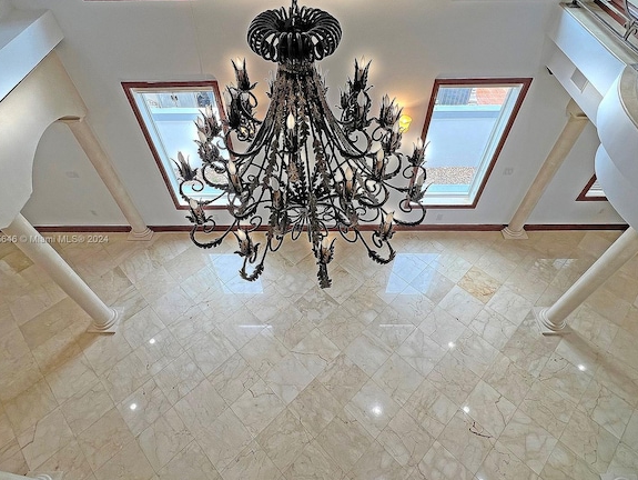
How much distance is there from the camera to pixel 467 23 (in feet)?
12.5

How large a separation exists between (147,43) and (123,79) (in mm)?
537

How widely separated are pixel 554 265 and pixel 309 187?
15.4ft

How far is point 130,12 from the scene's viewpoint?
3.69 meters

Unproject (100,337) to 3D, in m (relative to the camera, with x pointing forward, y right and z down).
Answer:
(4.81, -2.63, 1.17)

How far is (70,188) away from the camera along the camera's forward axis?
549cm

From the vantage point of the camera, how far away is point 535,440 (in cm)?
393

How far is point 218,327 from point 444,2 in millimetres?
4223

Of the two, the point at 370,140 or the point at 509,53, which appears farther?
the point at 509,53

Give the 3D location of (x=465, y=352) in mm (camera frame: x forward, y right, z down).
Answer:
(4605, 1702, 1309)

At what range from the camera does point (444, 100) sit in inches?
180

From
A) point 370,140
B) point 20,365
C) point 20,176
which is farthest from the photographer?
point 20,365

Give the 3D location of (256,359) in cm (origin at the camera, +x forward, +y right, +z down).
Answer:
(458, -71, 137)

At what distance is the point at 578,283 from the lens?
427 centimetres

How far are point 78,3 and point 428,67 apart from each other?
11.1 ft

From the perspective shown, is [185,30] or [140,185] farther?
[140,185]

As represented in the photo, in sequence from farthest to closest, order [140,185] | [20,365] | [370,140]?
[140,185]
[20,365]
[370,140]

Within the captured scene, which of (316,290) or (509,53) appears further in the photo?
(316,290)

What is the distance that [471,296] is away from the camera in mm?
5154

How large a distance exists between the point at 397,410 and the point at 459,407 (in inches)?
26.0

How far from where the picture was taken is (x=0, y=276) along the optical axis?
552cm

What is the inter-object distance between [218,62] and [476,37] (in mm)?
2594

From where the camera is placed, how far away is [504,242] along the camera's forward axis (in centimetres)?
578
